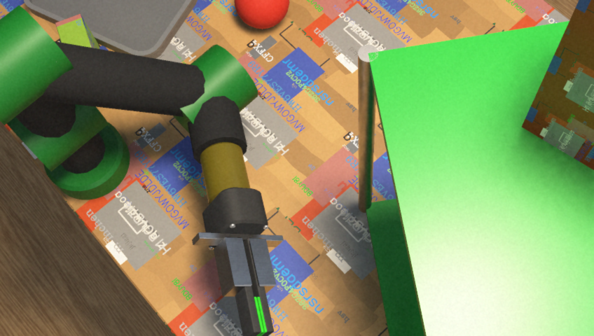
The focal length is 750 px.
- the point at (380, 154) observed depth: 83.5 cm
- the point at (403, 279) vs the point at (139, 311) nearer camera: the point at (403, 279)
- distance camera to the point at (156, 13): 92.9 cm
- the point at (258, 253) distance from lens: 66.8 cm
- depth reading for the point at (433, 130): 49.6 cm
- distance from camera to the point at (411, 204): 47.6 cm
